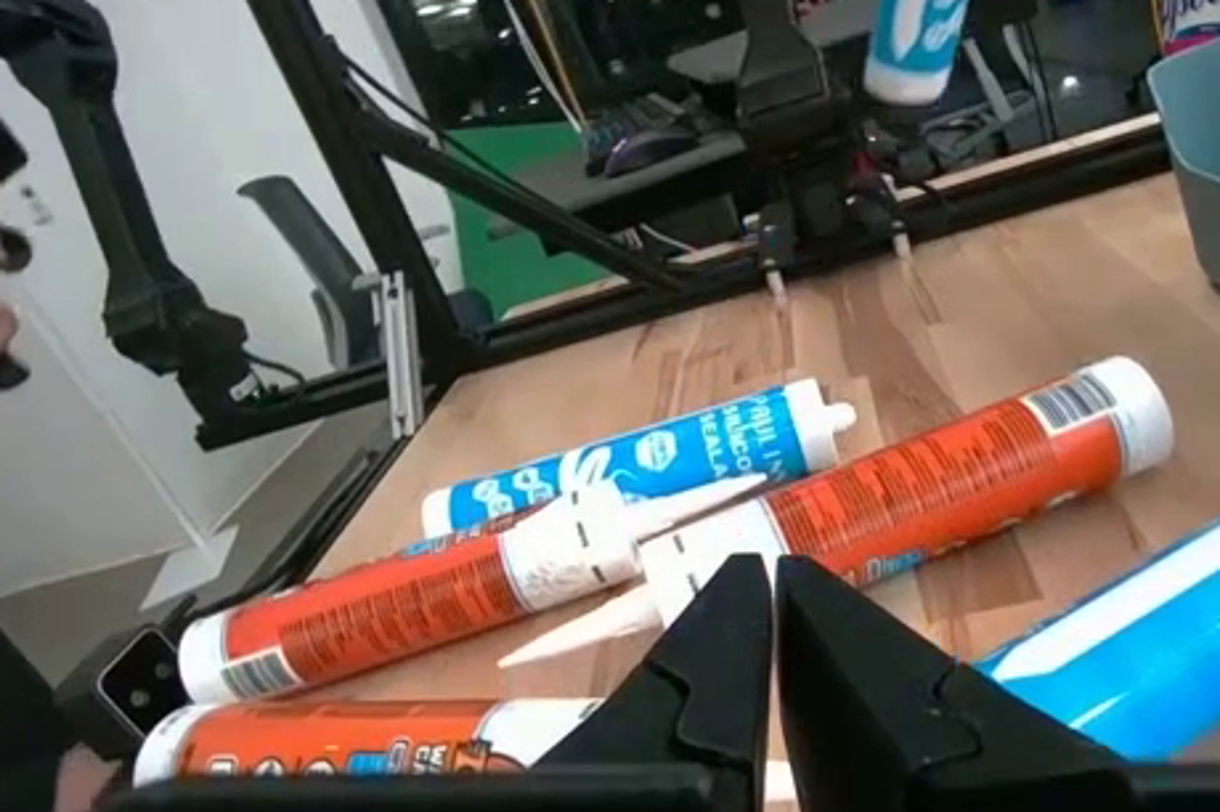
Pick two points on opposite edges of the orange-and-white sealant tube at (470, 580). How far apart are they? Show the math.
Real size ≈ 29.5 cm
Endpoints: (184, 678), (759, 482)
Size in the image = √((759 − 184)² + (678 − 482)²) = 607 px
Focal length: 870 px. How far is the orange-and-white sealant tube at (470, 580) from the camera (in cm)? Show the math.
Distance = focal length × real size / size in the image = 870 × 29.5 / 607 = 42.3 cm
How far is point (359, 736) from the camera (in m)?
0.312
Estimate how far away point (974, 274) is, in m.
0.640
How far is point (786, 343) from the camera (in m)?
0.642
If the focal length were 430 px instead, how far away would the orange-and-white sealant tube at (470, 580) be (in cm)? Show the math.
Distance = focal length × real size / size in the image = 430 × 29.5 / 607 = 20.9 cm
